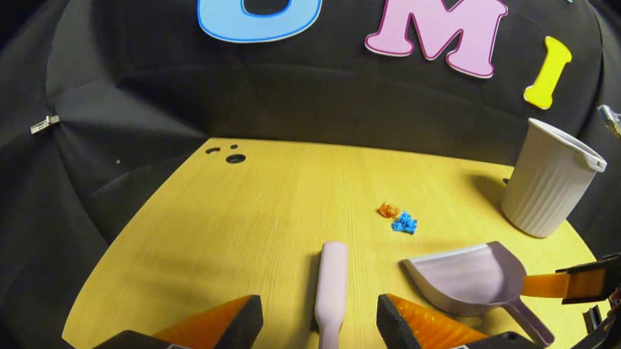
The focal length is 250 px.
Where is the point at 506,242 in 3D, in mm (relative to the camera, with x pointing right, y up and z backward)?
(388, -145, -346)

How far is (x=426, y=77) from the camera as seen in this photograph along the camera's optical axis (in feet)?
1.66

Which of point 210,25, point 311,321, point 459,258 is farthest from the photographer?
point 210,25

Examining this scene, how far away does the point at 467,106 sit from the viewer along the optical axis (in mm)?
541

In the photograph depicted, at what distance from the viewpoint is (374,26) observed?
432 mm

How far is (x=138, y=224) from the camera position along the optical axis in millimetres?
368

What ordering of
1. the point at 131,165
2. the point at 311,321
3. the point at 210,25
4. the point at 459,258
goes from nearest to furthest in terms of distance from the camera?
the point at 311,321 → the point at 459,258 → the point at 210,25 → the point at 131,165

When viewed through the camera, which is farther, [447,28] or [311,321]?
[447,28]

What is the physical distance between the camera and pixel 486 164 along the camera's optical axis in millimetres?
655

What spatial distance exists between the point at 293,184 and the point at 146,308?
0.39 metres

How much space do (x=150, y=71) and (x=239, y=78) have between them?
0.27 m

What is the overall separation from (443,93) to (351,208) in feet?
1.37

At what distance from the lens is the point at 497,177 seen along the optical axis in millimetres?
590

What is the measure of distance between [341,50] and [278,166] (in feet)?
1.12

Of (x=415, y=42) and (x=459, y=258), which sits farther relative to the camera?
(x=415, y=42)

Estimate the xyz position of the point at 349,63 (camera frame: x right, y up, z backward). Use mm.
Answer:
(87, 293, -504)

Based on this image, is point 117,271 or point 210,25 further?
point 210,25

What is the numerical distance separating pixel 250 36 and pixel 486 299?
71.2 cm

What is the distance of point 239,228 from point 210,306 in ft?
0.54

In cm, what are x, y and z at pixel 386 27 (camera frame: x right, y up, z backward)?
(16.3, 37.3, -42.8)

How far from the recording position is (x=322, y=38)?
1.518 ft

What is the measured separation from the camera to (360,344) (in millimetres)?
211

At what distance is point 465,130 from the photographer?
0.59 metres
